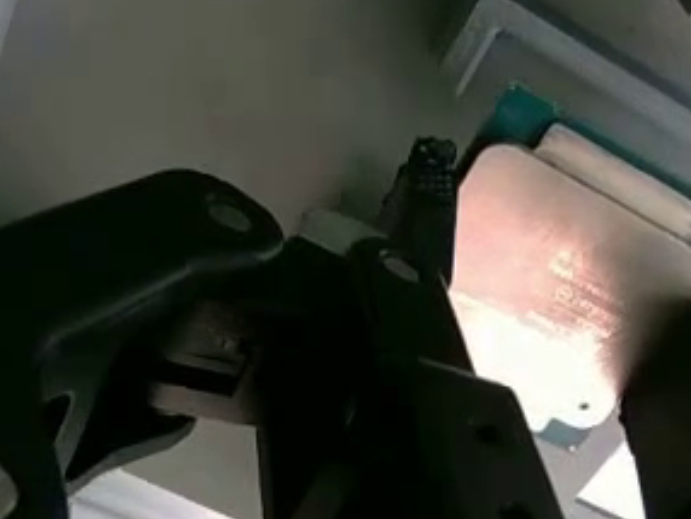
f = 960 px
If I'm looking through this camera, how far away is the spot at pixel (513, 126)? Use cm. Just the number. Answer: 13.5
Estimate the camera's range to the spot at pixel (165, 109). Use cm. Just the number. Answer: 18.0
Need depth of the spot at pixel (218, 199) from the camera. Use cm. Just the number. Answer: 11.2
